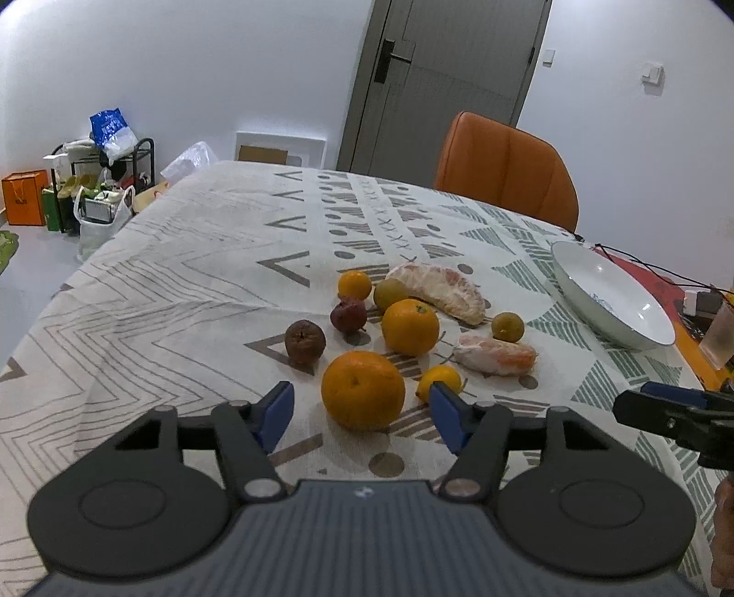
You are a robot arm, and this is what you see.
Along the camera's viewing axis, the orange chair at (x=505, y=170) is 81.0cm out.
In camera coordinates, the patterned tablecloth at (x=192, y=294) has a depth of 22.6cm.
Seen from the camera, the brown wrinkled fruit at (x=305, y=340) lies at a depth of 19.7cm.
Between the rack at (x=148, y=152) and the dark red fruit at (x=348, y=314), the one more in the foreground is the dark red fruit.
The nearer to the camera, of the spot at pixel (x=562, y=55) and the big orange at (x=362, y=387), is the big orange at (x=362, y=387).
